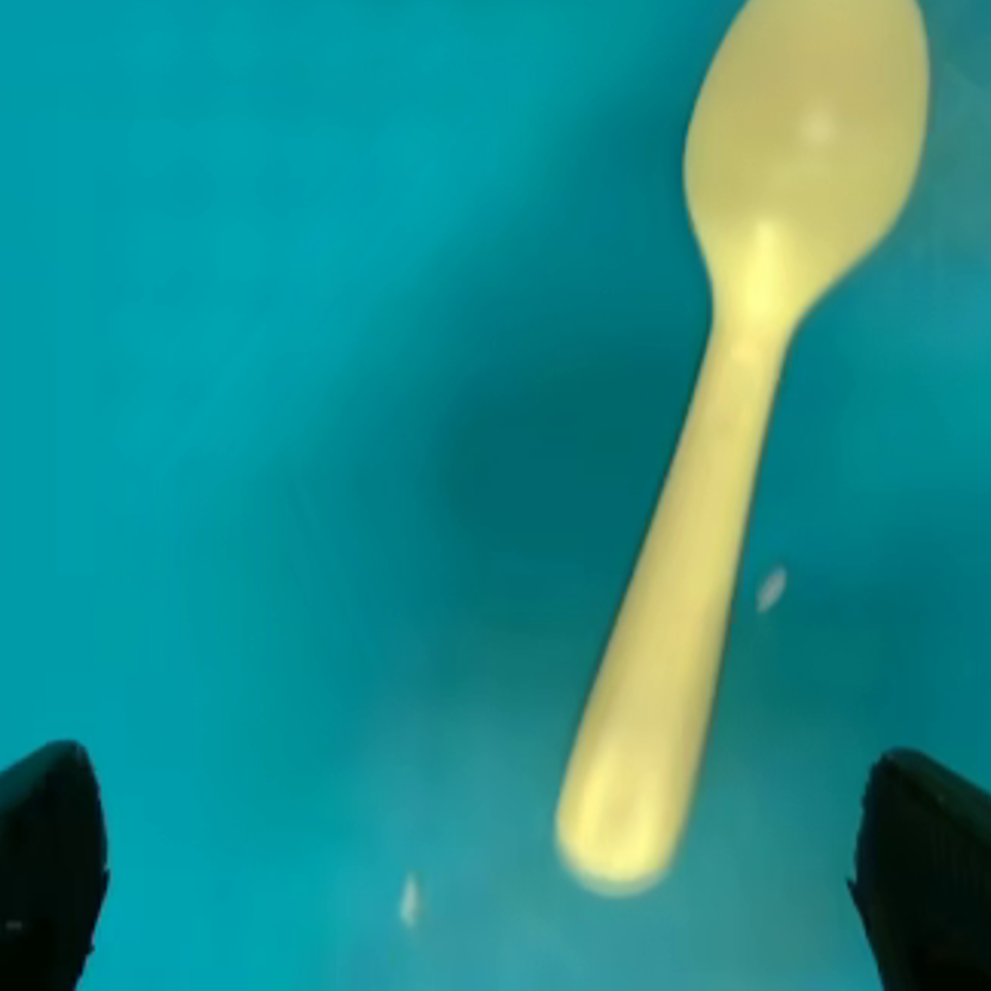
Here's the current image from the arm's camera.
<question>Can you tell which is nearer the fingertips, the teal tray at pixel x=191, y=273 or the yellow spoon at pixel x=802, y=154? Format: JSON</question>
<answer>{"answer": "yellow spoon"}</answer>
